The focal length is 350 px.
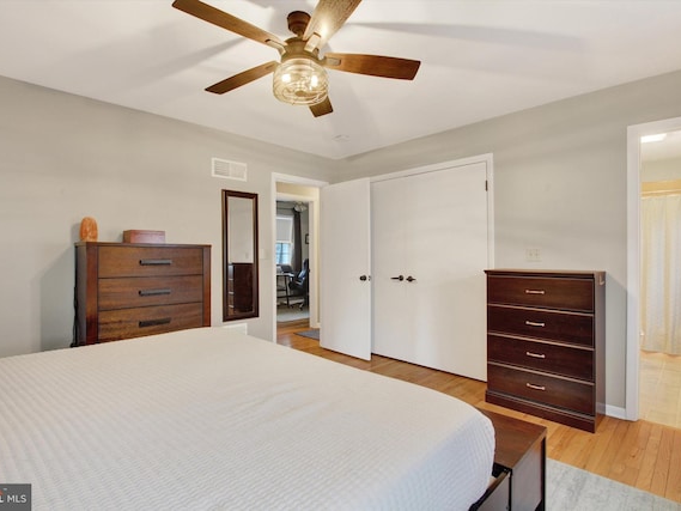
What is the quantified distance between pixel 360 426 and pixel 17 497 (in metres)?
0.72

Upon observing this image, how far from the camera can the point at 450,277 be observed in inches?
135

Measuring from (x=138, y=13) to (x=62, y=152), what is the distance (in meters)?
1.39

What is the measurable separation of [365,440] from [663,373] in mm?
4080

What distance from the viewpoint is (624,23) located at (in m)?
1.86

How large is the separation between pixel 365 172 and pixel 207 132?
6.04 ft

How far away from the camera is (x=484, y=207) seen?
3.22 meters

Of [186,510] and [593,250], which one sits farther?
[593,250]

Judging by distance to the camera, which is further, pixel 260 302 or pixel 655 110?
pixel 260 302

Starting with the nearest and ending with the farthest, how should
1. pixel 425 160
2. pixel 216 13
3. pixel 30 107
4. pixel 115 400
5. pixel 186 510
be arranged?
pixel 186 510, pixel 115 400, pixel 216 13, pixel 30 107, pixel 425 160

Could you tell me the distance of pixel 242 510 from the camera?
60 centimetres

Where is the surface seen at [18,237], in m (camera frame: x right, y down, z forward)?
(-2.24, -0.13, 2.35)

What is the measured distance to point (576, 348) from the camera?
2422 millimetres

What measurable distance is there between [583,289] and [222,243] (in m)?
3.03

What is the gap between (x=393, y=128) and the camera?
3.37 m

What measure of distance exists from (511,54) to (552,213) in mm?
1343

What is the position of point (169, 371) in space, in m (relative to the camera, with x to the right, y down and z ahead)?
(-0.67, 0.46, 1.34)

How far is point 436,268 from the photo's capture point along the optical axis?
353 cm

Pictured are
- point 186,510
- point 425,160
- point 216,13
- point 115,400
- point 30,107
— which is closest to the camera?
point 186,510

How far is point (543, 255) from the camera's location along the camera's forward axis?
2906 mm

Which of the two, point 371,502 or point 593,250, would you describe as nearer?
point 371,502

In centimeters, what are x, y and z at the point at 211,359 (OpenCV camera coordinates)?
(-57, 45, 150)

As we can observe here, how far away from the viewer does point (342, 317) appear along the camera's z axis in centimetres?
415
